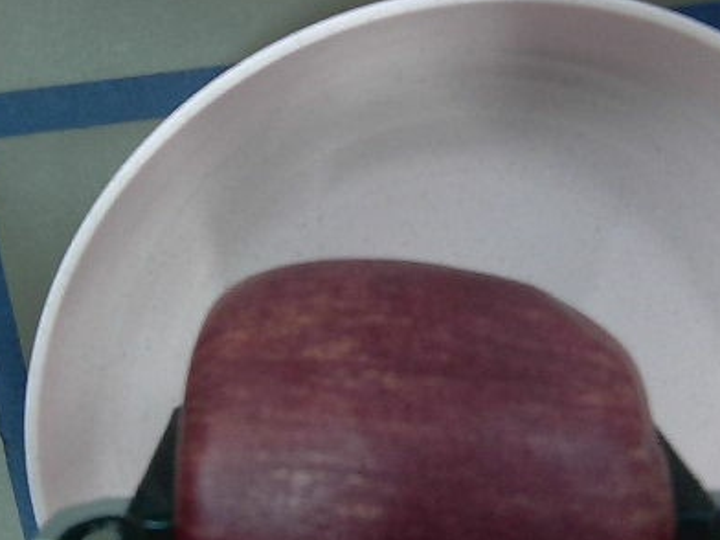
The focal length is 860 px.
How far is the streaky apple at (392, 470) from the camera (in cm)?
11.6
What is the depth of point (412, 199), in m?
0.197
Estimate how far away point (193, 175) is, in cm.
18.0
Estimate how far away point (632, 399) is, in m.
0.121
